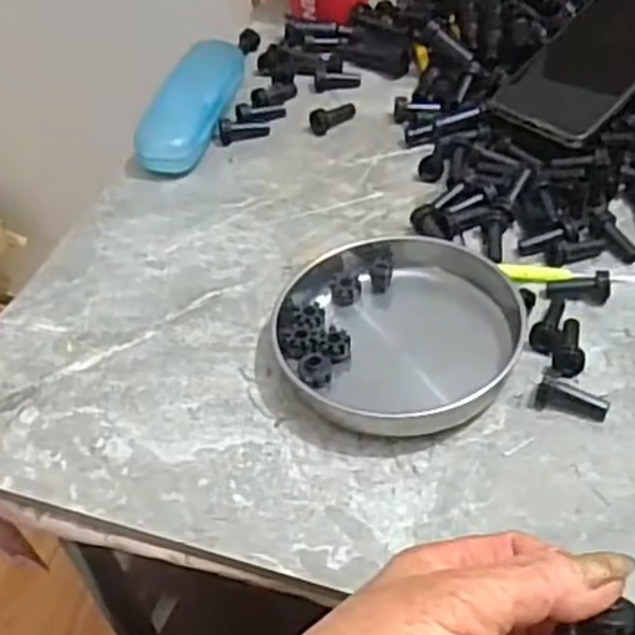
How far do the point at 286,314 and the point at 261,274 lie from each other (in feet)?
0.182

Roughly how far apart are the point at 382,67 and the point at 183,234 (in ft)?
0.817

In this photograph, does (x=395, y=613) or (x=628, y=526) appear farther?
(x=628, y=526)

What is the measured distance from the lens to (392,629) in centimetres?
24.3

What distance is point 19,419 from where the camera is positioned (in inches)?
18.80

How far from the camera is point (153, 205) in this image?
0.606 meters

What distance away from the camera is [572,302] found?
0.508m

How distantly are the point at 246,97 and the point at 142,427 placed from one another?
329mm

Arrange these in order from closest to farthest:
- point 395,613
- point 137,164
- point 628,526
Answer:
point 395,613, point 628,526, point 137,164

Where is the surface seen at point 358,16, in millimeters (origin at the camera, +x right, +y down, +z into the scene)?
(37, -266, 744)

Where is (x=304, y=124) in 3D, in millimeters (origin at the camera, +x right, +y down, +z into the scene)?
(-10, -151, 660)

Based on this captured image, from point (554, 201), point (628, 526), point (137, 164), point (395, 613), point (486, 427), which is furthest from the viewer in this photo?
point (137, 164)

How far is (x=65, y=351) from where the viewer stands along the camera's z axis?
20.19 inches

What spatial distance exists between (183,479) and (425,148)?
0.316 metres

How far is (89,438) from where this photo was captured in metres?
0.466

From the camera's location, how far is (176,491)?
0.438 meters

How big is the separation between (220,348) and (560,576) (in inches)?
11.28

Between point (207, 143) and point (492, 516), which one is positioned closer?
point (492, 516)

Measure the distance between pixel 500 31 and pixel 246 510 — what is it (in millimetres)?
459

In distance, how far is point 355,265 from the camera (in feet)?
1.809

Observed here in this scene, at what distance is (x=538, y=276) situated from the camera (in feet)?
1.687

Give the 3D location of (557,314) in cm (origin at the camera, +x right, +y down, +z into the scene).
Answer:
(14.4, -0.2, 49.6)

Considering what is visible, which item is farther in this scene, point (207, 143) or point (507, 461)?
point (207, 143)
